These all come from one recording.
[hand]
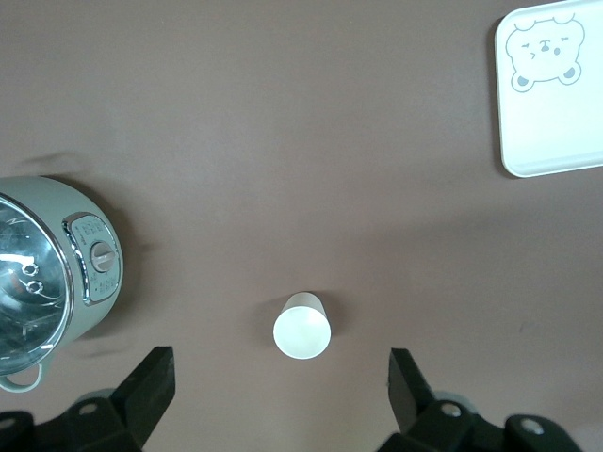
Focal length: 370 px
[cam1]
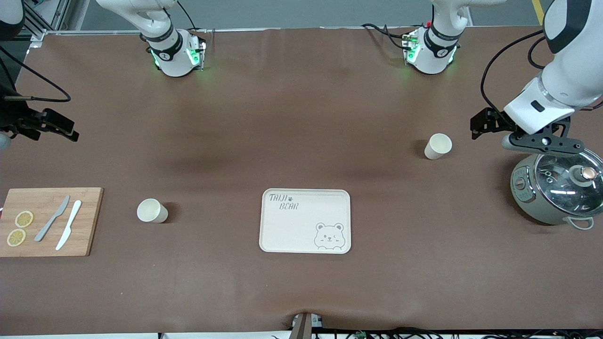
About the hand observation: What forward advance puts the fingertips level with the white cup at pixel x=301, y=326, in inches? 12.1 in.
